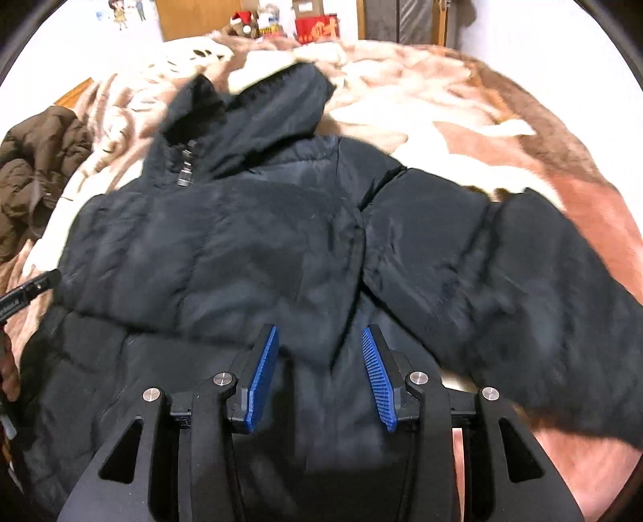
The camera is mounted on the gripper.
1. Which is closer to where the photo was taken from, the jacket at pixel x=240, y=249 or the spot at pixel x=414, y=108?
the jacket at pixel x=240, y=249
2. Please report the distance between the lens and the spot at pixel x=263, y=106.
22.7 centimeters
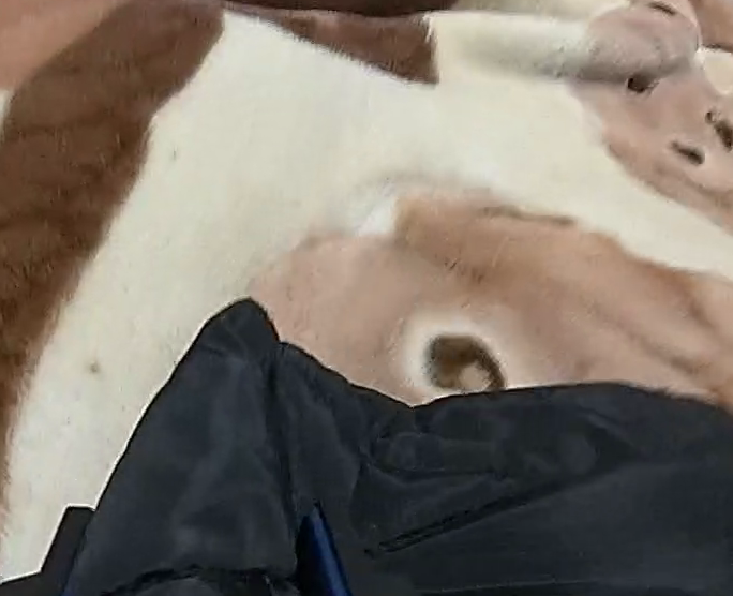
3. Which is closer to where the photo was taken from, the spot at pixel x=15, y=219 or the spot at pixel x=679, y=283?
the spot at pixel x=15, y=219
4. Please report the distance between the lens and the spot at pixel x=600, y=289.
27.0 centimeters
